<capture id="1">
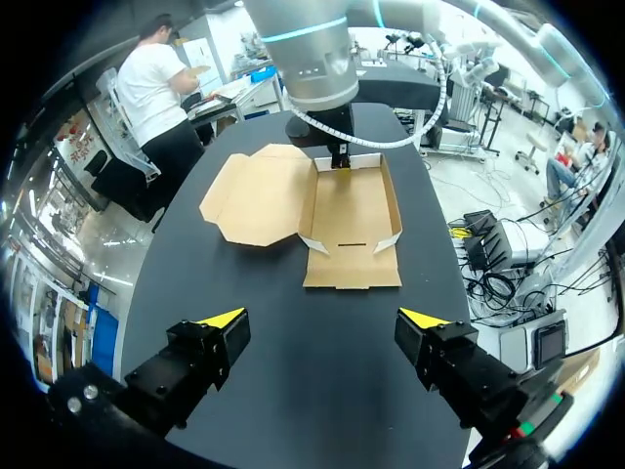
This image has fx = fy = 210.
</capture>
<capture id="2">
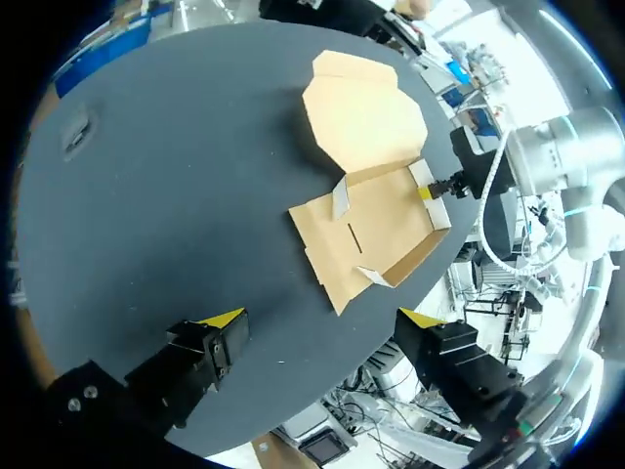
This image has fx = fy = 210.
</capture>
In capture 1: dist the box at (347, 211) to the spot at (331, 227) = 4.3 cm
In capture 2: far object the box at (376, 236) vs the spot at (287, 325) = the box at (376, 236)
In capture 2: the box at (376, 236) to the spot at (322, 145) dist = 15.3 cm
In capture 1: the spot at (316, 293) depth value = 29.5 cm
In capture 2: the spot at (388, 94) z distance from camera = 26.5 cm
